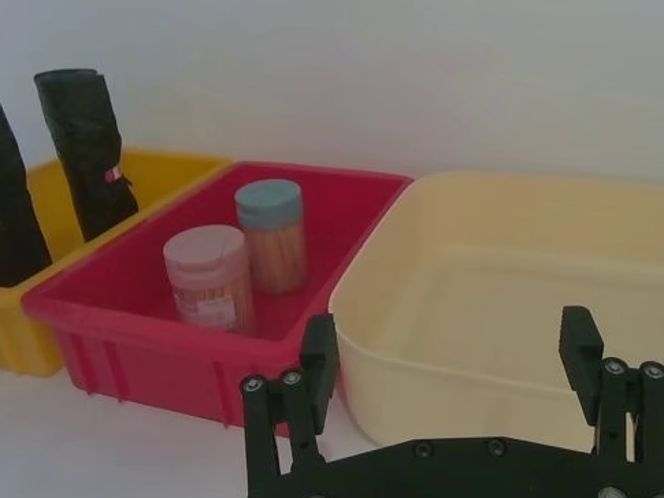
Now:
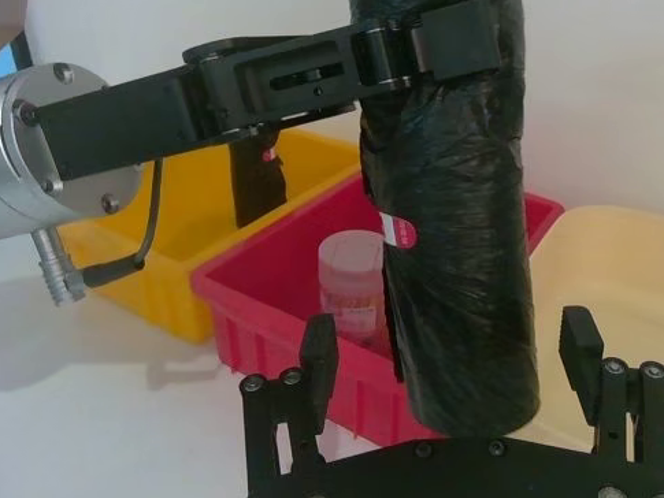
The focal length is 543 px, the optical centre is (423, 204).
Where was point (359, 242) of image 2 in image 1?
[205, 235]
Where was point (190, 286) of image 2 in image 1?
[24, 310]
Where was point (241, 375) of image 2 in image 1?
[101, 394]
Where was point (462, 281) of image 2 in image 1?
moved
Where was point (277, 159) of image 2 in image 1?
[123, 179]
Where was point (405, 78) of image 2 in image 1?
moved
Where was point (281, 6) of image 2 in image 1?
[108, 24]
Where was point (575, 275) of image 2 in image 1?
[435, 242]
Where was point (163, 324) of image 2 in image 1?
[5, 362]
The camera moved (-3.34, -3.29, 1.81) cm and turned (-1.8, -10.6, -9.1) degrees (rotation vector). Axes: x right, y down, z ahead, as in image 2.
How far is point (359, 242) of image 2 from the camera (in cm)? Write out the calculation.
Same point in image 1: (205, 235)
Lens distortion: small
With the camera's turn undone = (205, 235) rotated by (1.8, 10.6, 9.1) degrees = (314, 191)
Parallax in y = 191 - 242 = -51 px
Pixels from centre = 191 - 204 = -13 px
Depth = (focal length × move down - pixels from centre × move ahead) / parallax = (543 × (-3.29) - (-13) × 1.81) / (-51) = (-1786.47 - (-23.53)) / (-51) = -1762.94 / (-51) = 34.6 cm
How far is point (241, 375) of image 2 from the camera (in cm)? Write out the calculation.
Same point in image 1: (101, 394)
Lens distortion: small
With the camera's turn undone = (101, 394) rotated by (1.8, 10.6, 9.1) degrees = (205, 319)
Parallax in y = 319 - 375 = -56 px
Pixels from centre = 319 - 204 = 115 px
Depth = (focal length × move down - pixels from centre × move ahead) / parallax = (543 × (-3.29) - 115 × 1.81) / (-56) = (-1786.47 - 208.15) / (-56) = -1994.62 / (-56) = 35.6 cm
